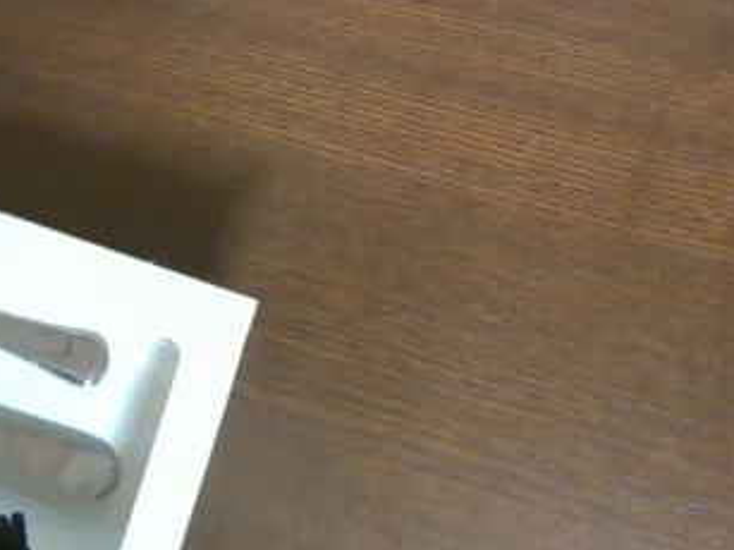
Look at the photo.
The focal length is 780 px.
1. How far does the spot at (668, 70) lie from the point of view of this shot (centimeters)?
Looks like 28.3 centimeters.
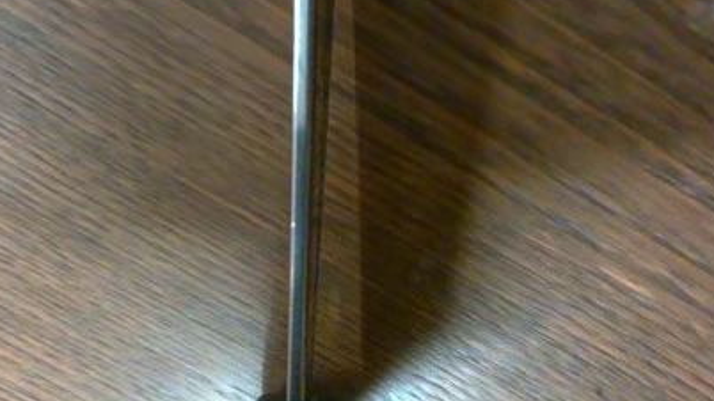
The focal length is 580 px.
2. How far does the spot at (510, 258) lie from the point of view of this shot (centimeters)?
Looks like 8.7 centimeters.
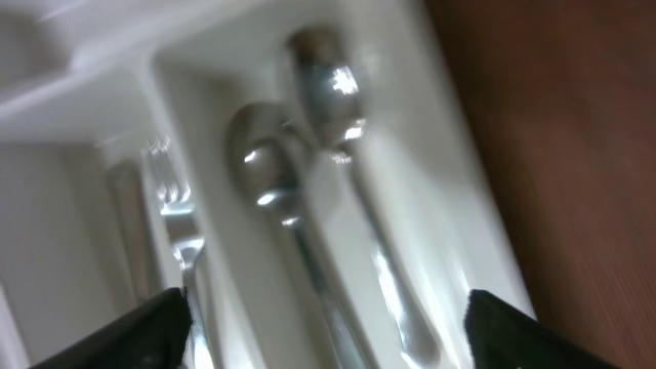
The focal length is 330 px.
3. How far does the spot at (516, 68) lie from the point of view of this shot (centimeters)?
Looks like 19.1 centimeters.
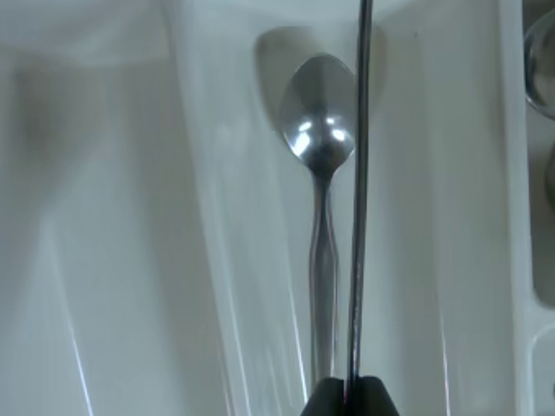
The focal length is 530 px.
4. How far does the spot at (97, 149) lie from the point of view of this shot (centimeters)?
Looks like 19.6 centimeters.
